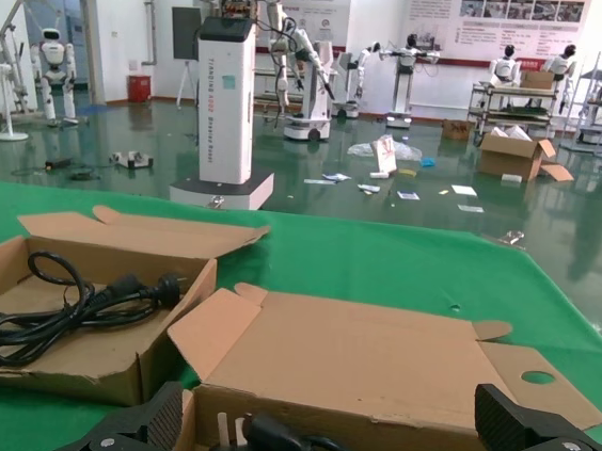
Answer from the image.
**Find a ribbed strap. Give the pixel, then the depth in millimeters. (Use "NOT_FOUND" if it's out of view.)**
NOT_FOUND

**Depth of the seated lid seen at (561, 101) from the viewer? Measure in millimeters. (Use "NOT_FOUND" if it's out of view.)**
NOT_FOUND

**Out of the black plug seen at (274, 443) and the surface at (160, 57), which one is the farther away? (Use "NOT_FOUND" if it's out of view.)**
the surface at (160, 57)

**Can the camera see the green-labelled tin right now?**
no

**Looking at this photo, what's the depth of the surface at (585, 204)? Measure in millimeters.**
approx. 3708 millimetres

